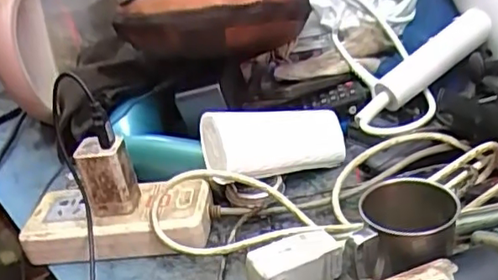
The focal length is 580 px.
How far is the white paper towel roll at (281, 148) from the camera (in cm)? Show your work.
Endpoints: (200, 144), (344, 141)
Physical size ≈ 13.1 cm
Size in pixels = sqrt((344 - 200)^2 + (144 - 141)^2) = 144 px
Distance from the camera = focal length * physical size / size in pixels = 580 * 13.1 / 144 = 52.8 cm
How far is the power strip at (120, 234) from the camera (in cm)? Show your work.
Endpoints: (19, 232), (211, 217)
Physical size ≈ 16.1 cm
Size in pixels = sqrt((211 - 19)^2 + (232 - 217)^2) = 193 px
Distance from the camera = focal length * physical size / size in pixels = 580 * 16.1 / 193 = 48.4 cm
